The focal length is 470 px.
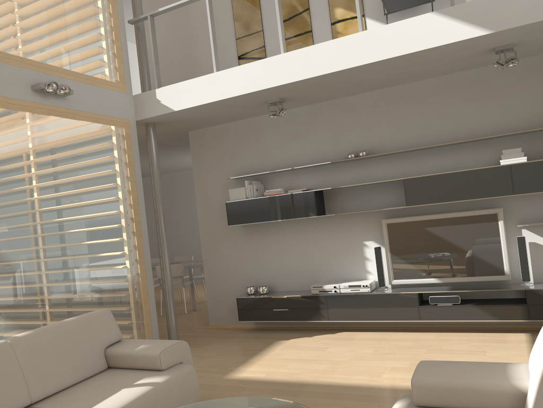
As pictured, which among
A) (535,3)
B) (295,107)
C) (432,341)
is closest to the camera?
(535,3)

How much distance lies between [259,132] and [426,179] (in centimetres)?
221

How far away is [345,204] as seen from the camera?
5.54 meters

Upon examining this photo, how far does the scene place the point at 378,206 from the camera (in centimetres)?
537

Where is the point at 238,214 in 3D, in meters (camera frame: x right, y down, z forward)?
(-0.40, 0.13, 5.84)

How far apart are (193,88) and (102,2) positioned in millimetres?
1423

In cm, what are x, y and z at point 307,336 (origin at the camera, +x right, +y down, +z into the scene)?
(42, 152, 543)

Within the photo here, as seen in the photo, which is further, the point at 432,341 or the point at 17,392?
the point at 432,341

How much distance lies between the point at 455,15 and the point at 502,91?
4.10ft

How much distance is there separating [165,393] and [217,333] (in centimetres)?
296

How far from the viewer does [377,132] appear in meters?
5.35

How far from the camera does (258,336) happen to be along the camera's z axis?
18.6ft

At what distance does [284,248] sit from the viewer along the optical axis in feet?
19.4

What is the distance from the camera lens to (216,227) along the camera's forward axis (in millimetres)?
6340

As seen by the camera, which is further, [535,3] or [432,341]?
[432,341]

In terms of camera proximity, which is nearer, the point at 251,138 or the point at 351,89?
the point at 351,89

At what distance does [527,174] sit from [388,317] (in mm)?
1993

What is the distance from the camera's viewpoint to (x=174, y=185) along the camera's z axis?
1131cm

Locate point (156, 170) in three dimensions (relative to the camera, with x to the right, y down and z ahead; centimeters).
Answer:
(-138, -40, 564)

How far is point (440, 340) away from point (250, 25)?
4.34 meters

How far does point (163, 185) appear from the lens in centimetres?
1146

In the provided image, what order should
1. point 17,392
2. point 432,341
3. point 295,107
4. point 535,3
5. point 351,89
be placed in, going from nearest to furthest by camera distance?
point 17,392 < point 535,3 < point 432,341 < point 351,89 < point 295,107

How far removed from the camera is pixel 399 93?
17.2 feet
